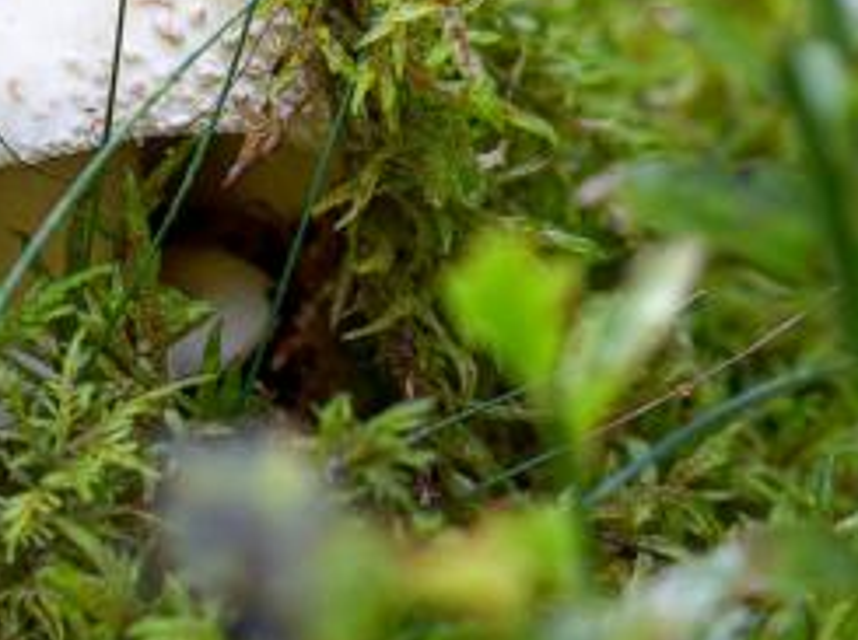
[request] Next, the distance between the leaf at pixel 621,337 and the mushroom at pixel 26,61. A rough figure will do.
[reply] 10 cm
[request] So how far away from us is the leaf at pixel 621,337 in this picture? A rough figure will do.
[reply] 30 cm
[request] the depth at the mushroom at pixel 26,61? A rough figure will do.
[reply] 37 cm
[request] What's the camera's distance to the spot at 33,211? A rough figure will do.
[reply] 39 cm
